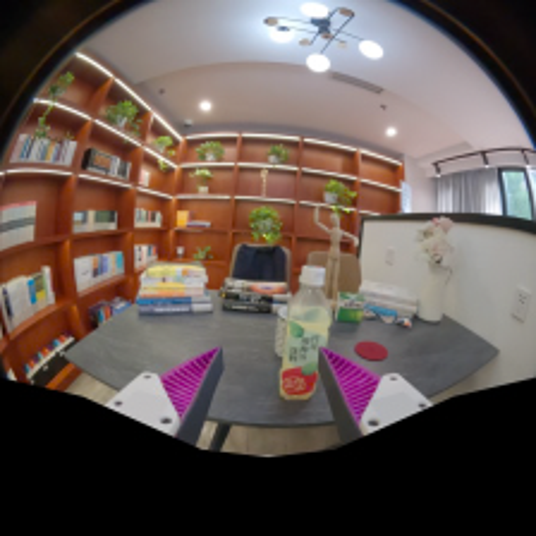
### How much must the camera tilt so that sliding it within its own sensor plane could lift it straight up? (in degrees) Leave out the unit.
12

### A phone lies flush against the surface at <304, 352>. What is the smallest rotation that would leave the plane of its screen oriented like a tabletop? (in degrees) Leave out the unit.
89

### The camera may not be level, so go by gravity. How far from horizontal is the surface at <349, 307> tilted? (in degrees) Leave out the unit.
89

